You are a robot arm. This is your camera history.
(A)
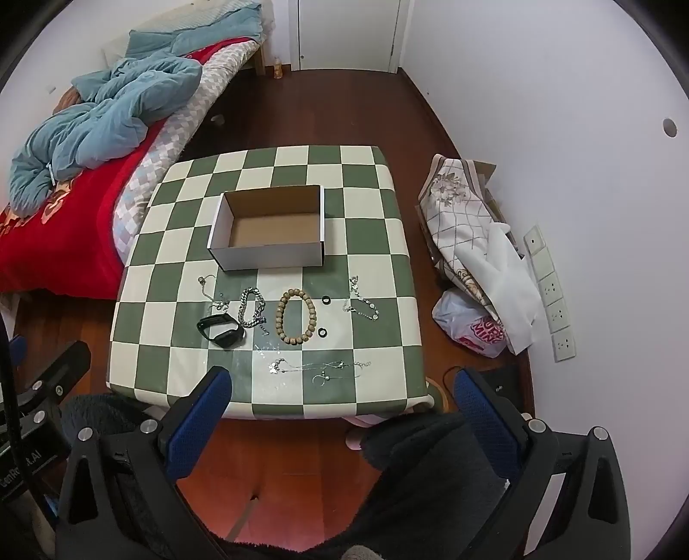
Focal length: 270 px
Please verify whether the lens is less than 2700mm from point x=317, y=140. Yes.
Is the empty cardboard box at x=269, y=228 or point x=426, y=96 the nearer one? empty cardboard box at x=269, y=228
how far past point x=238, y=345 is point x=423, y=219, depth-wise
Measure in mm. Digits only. 503
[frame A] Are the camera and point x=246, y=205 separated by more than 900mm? No.
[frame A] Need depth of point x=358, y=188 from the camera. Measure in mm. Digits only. 526
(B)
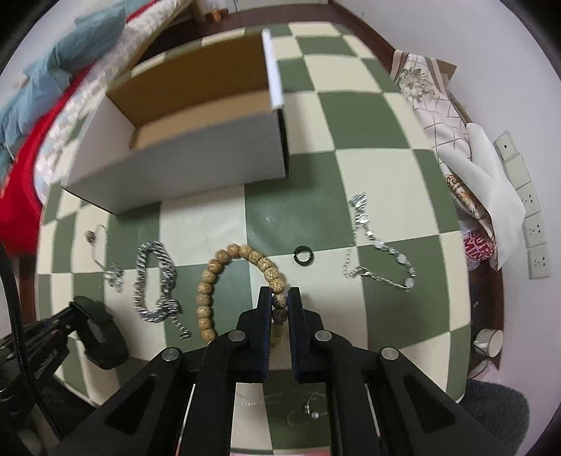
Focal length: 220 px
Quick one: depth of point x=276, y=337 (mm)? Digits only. 136
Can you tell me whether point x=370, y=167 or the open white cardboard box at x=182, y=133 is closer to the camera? open white cardboard box at x=182, y=133
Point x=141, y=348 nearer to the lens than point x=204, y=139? No.
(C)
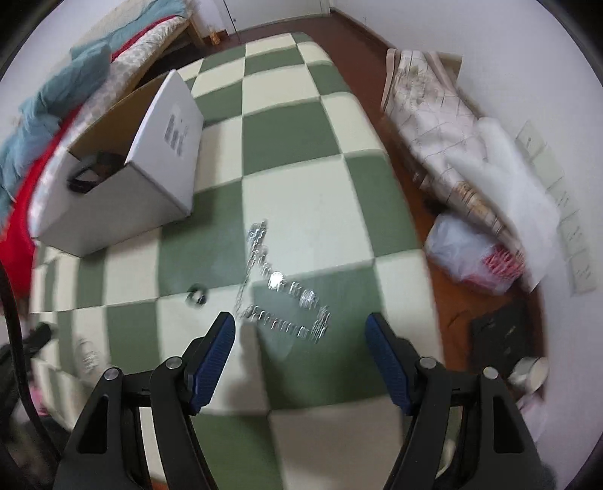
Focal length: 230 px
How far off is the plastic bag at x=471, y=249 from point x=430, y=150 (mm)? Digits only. 246
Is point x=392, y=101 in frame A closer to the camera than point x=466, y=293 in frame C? No.
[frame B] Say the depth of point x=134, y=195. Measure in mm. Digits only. 152
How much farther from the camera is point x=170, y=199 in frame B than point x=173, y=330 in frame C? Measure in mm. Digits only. 30
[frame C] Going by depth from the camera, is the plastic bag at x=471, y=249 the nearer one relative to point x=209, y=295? No.
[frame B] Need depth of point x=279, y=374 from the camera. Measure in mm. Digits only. 132
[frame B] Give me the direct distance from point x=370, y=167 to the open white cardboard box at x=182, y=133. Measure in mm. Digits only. 142
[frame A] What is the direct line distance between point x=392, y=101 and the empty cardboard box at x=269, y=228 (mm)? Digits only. 1723
